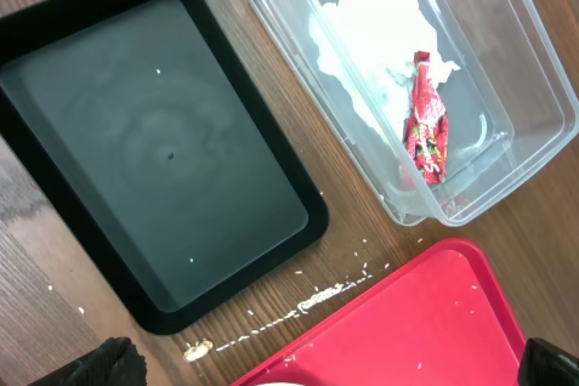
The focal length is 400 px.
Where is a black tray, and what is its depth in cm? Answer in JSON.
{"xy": [165, 169], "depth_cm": 35.7}
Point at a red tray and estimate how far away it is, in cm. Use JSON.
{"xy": [410, 356], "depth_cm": 43.1}
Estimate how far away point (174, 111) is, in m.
0.36
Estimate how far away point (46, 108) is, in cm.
32.9
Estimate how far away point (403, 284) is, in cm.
42.8
